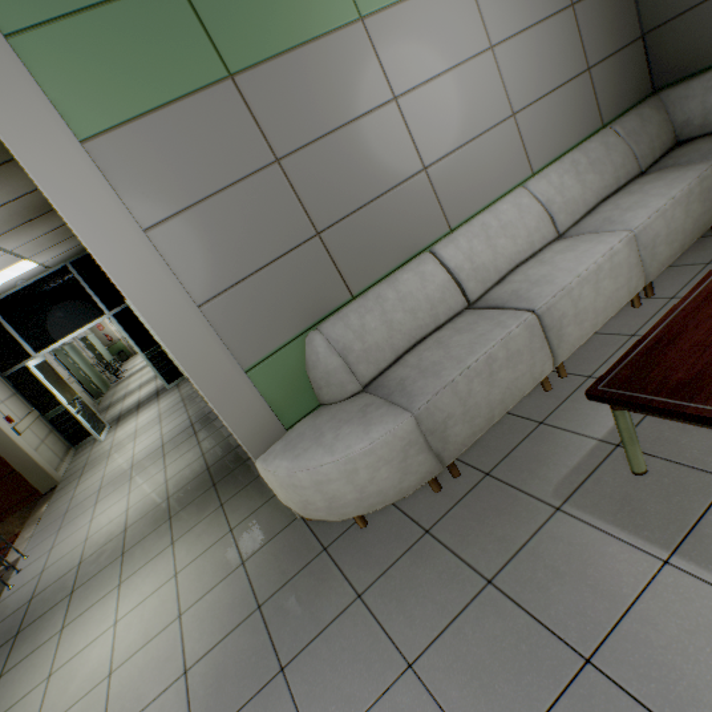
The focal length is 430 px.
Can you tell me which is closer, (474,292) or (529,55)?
(474,292)

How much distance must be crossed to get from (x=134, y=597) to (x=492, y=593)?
9.33 ft

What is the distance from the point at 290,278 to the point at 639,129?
11.6 ft

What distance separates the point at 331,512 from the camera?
2.50 meters

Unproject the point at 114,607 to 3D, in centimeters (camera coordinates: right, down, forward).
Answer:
(-188, 197, 326)

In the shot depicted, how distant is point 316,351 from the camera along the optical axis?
285 centimetres

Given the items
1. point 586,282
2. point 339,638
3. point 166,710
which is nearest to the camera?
point 339,638

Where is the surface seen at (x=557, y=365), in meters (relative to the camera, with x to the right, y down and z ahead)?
(1.36, 0.07, 2.83)

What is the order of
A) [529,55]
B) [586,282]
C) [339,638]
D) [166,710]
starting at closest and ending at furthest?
[339,638] < [166,710] < [586,282] < [529,55]

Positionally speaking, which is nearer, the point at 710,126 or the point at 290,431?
the point at 290,431

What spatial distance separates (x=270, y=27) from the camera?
2694 mm

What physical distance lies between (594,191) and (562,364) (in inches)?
68.8

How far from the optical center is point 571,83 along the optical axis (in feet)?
12.4

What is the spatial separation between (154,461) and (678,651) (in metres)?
6.00

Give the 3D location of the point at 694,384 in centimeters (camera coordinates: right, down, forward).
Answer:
(130, 11, 159)

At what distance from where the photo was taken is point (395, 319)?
2.98 meters

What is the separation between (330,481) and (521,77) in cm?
350

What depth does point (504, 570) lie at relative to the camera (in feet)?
6.21

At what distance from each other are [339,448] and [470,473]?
847mm

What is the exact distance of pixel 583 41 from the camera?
3786 mm

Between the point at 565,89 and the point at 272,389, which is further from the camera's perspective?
the point at 565,89

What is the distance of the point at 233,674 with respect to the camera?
215 centimetres

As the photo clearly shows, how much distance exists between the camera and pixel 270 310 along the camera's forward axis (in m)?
2.85
